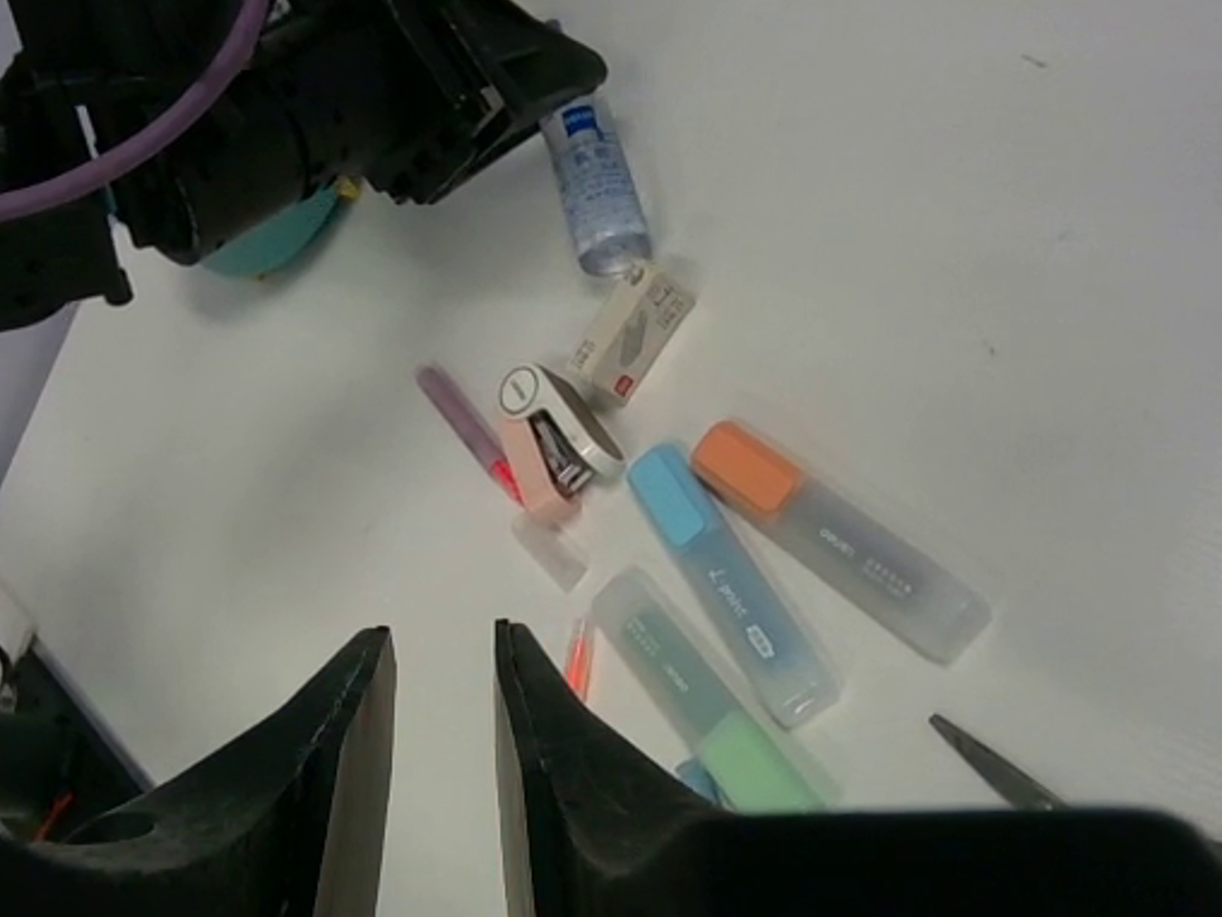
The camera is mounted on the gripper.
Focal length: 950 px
Prompt: How long is the little boxed eraser @ (645, 309) physically? A rough figure will do.
Response: 5 cm

